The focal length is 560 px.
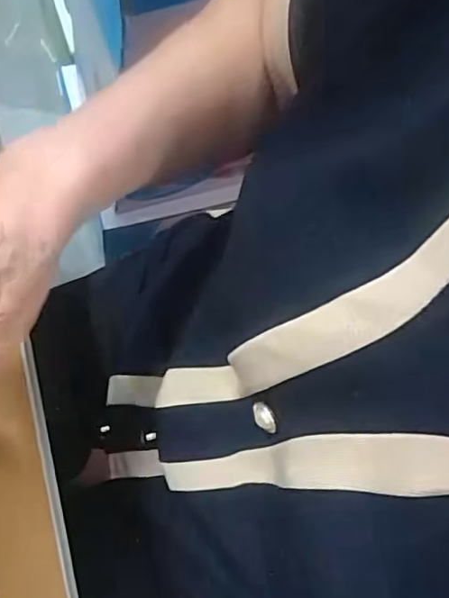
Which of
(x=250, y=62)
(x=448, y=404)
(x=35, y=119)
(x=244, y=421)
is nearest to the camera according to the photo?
(x=448, y=404)

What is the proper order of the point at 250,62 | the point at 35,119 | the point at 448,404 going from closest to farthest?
1. the point at 448,404
2. the point at 250,62
3. the point at 35,119

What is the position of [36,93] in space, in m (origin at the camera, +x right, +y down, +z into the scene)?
(-0.398, -0.414, 1.181)

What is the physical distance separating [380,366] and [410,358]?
0.039 feet

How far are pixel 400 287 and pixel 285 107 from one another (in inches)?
6.76

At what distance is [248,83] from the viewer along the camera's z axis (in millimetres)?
361

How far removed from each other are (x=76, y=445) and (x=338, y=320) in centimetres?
30.4

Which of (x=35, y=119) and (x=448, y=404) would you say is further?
(x=35, y=119)

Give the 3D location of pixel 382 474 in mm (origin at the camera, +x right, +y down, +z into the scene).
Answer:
(59, 71, 229)

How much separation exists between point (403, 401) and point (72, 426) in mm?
323

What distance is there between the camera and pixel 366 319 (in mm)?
238

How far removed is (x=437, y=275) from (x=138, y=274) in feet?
1.055

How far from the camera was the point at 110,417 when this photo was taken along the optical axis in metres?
0.450

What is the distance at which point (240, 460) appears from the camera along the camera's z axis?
1.056 feet

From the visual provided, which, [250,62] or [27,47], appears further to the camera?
[27,47]

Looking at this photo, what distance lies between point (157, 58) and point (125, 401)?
241mm

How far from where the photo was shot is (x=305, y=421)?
267 mm

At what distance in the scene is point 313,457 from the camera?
10.12 inches

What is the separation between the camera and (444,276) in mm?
219

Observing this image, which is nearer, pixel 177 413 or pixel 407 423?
pixel 407 423

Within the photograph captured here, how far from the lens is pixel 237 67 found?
36.0cm

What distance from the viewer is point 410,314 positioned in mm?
226

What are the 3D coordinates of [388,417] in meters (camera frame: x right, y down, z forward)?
(0.061, 0.049, 0.234)
